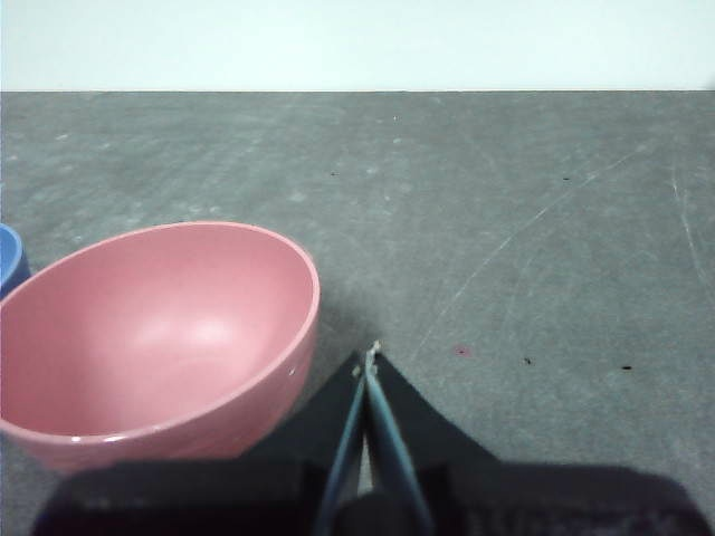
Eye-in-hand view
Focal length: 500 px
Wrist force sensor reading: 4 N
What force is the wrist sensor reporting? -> The wrist sensor is reporting 4 N.
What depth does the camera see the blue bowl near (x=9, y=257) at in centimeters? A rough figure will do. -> 29 cm
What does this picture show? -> A glossy pink bowl sits on a scuffed grey surface beside dark gripper fingers, with part of a blue object at the left edge.
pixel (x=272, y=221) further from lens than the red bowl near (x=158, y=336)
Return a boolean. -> true
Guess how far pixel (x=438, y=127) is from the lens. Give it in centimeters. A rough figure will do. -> 60 cm
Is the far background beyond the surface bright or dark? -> Bright, nearly white
